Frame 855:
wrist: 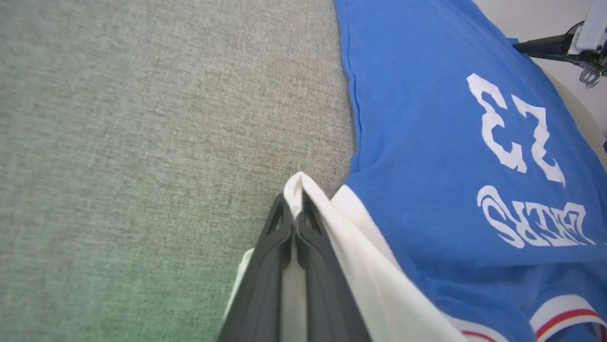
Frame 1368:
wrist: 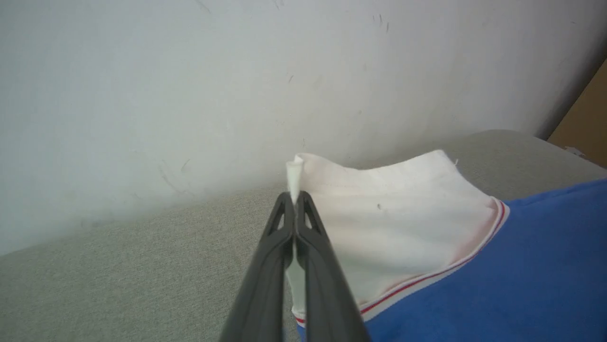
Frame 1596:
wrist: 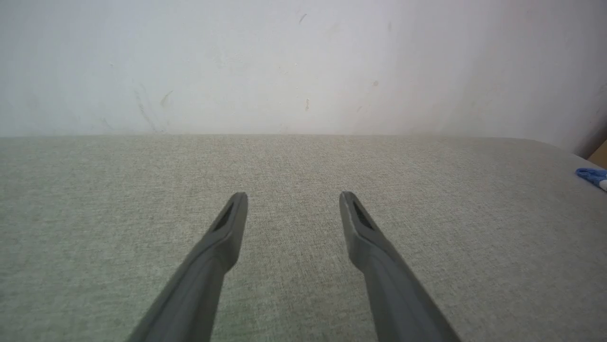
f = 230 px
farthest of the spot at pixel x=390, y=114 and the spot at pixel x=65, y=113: The spot at pixel x=390, y=114.
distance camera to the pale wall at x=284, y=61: 0.380 m.
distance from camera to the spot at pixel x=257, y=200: 0.173 m.
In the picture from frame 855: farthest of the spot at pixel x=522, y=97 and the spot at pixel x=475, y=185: The spot at pixel x=522, y=97.
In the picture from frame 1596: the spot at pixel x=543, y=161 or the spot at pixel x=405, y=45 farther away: The spot at pixel x=405, y=45.
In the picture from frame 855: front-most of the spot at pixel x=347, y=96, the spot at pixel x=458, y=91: The spot at pixel x=347, y=96.
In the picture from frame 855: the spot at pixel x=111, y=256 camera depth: 0.079 m.
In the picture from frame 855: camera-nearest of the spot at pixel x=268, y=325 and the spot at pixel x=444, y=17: The spot at pixel x=268, y=325.
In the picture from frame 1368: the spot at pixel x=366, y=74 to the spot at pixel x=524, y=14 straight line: 0.402 m.
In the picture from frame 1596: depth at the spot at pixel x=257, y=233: 0.148 m.
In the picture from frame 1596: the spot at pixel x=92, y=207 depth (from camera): 0.152 m.
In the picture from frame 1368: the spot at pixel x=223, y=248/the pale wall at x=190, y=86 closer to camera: The spot at pixel x=223, y=248.
